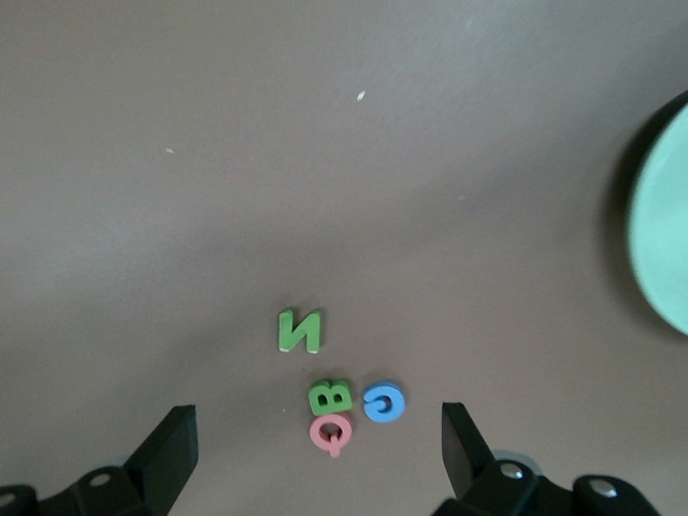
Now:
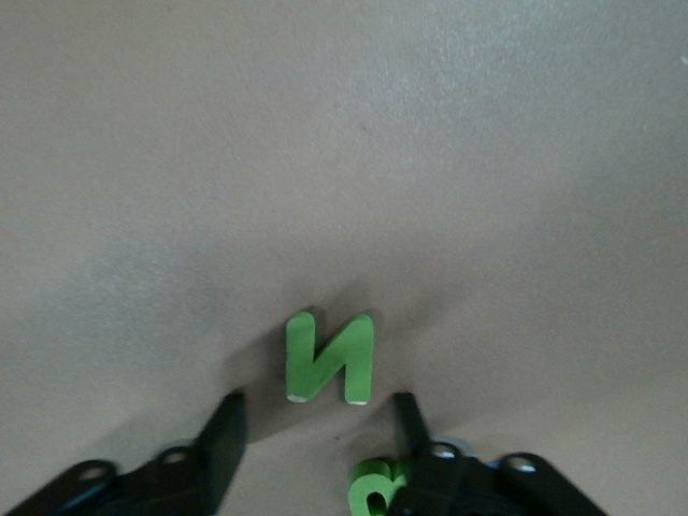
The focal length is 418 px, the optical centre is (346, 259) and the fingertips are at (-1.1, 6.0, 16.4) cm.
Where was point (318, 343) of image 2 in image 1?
[294, 323]
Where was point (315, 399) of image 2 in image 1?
[292, 350]
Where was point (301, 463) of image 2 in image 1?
[286, 381]
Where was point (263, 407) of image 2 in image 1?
[267, 354]
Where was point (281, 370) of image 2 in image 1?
[276, 336]
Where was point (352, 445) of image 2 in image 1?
[311, 373]
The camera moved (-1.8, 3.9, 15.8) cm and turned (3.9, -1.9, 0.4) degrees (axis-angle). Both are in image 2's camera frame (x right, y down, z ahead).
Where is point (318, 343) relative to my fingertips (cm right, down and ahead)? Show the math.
Match in image 1: (294, 323)
Lens distortion: small
Corrected for the turn = (294, 323) rotated by (-3.9, 1.9, -0.4) degrees = (308, 353)
Disparity in x = 308 - 318 = -10 px
Pixels from centre = 308 - 346 = -38 px
Depth = (focal length * move right - pixels from centre * move ahead) / disparity = (418 * (-1.8) - (-38) * 15.8) / (-10) = (-752.4 - (-600.4)) / (-10) = -152 / (-10) = 15.2 cm
Right of the camera = (x - centre x) * depth / focal length = (318 - 346) * 15.2 / 418 = -1.0 cm
Down from the camera = (y - centre y) * depth / focal length = (343 - 259) * 15.2 / 418 = 3.1 cm
Offset = (right, down, depth) - fingertips = (-1.0, 3.1, 15.2) - (-1.1, 6.0, 16.4) = (0.1, -2.9, -1.2) cm
Would closing now pinch that exact spot? no
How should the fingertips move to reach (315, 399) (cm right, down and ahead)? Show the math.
Match in image 1: (292, 350)
Lens distortion: small
Corrected for the turn = (292, 350) rotated by (-3.9, 1.9, -0.4) degrees = (306, 380)
Disparity in y = 380 - 399 = -19 px
Pixels from centre = 380 - 259 = 121 px
Depth = (focal length * move down - pixels from centre * move ahead) / disparity = (418 * 3.9 - 121 * 15.8) / (-19) = (1630.2 - 1911.8) / (-19) = -281.6 / (-19) = 14.8 cm
Right of the camera = (x - centre x) * depth / focal length = (315 - 346) * 14.8 / 418 = -1.1 cm
Down from the camera = (y - centre y) * depth / focal length = (399 - 259) * 14.8 / 418 = 5.0 cm
Offset = (right, down, depth) - fingertips = (-1.1, 5.0, 14.8) - (-1.1, 6.0, 16.4) = (0.0, -1.0, -1.6) cm
Would closing now pinch that exact spot? maybe
